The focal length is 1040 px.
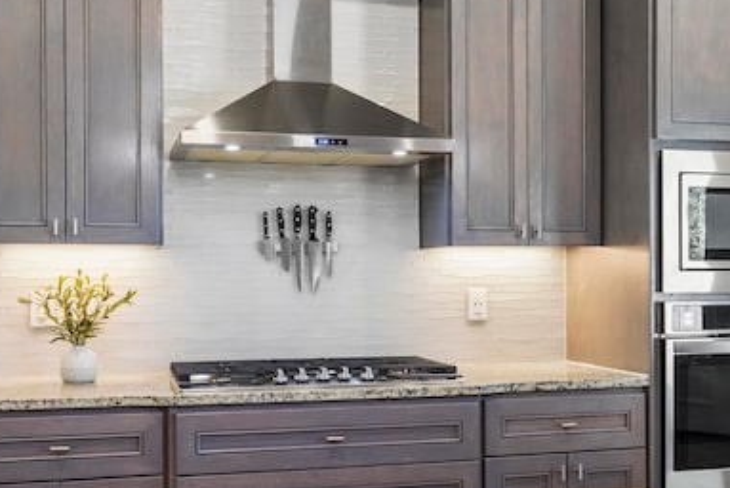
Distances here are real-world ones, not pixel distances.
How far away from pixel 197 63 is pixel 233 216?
56 cm

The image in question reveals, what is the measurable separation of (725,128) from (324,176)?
4.69 feet

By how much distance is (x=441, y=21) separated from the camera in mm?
3778

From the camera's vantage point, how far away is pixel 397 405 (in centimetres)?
327

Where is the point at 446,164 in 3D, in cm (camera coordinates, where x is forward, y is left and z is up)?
(370, -29, 28)

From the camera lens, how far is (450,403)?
3322mm

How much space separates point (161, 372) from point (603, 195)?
173 centimetres

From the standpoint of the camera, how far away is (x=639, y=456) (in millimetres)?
3506

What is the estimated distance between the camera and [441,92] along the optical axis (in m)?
3.76

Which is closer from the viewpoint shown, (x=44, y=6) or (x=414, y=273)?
(x=44, y=6)

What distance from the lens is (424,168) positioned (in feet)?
13.0

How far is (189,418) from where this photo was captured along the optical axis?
10.1 feet

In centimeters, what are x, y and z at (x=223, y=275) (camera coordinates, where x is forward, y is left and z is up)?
(381, 51, -12)

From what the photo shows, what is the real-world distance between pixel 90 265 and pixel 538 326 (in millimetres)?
1731

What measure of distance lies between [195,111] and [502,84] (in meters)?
1.10

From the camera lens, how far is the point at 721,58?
363 cm

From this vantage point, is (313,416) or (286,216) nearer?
(313,416)

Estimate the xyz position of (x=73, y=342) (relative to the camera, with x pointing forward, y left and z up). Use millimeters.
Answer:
(3437, 963, -325)

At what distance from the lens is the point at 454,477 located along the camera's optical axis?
3.32 m

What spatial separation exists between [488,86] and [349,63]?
56 cm
